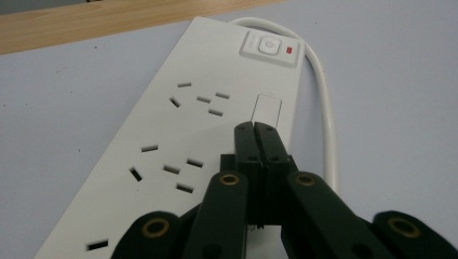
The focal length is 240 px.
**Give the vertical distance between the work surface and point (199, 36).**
2.4 cm

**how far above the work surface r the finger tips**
2.9 cm

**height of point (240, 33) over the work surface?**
2.4 cm

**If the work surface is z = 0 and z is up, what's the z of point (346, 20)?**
0.0 cm

